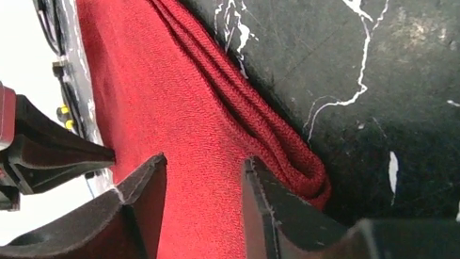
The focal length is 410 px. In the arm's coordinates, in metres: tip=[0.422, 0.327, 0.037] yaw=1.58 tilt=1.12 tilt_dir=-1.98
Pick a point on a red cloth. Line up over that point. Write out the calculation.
Red cloth: at (182, 108)
Spot straight below the gripper: (235, 152)
Gap right in the picture ~ -0.049 m
Gap up in the picture ~ -0.005 m, ignoring height (the point only appears above the landing spot because of the viewpoint)
Picture right, in the arm's axes = (cos(yaw), sin(yaw)) = (cos(1.58), sin(1.58)) = (-0.009, 1.000)
Picture up, in the arm's axes = (-sin(yaw), cos(yaw)) = (-1.000, -0.009)
Move = gap right * picture right + gap up * picture up = -0.049 * (-0.009, 1.000) + (-0.005) * (-1.000, -0.009) = (0.005, -0.049) m
Goal = tip + move = (0.422, 0.327) + (0.005, -0.049) = (0.427, 0.278) m
Length of the move = sqrt(0.005**2 + (-0.049)**2) = 0.049 m
Already lined up (within 0.02 m)? 0.049 >= 0.02, so no
